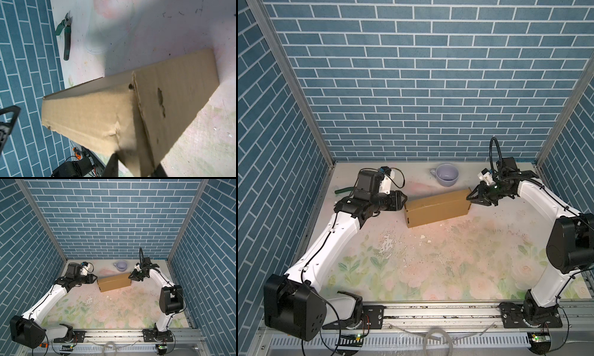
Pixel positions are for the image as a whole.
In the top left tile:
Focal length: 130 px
<question>In the gripper frame, what's the up/down move from the current aim to the box at (104, 113)?
a: up by 31mm b: down by 31mm</question>
<answer>a</answer>
<question>side-to-side offset of the box at (104, 113) from fingertips
A rough figure will do.</question>
<answer>left by 19mm</answer>
<question>If the hand keeps moving straight where it points, how far until the fingertips are level with the box at (104, 113)? A rough figure will do.</question>
<answer>10mm</answer>
